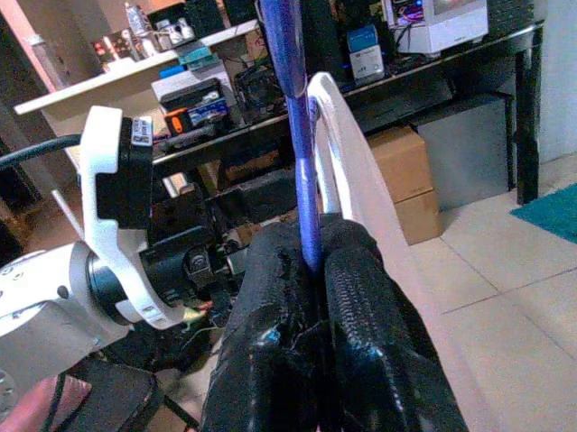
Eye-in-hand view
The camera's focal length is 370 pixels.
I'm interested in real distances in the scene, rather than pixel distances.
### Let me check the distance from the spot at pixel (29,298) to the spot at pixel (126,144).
10.3 cm.

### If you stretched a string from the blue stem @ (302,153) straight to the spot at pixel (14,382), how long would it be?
21.1 cm.

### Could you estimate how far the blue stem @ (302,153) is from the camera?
8.1 cm.

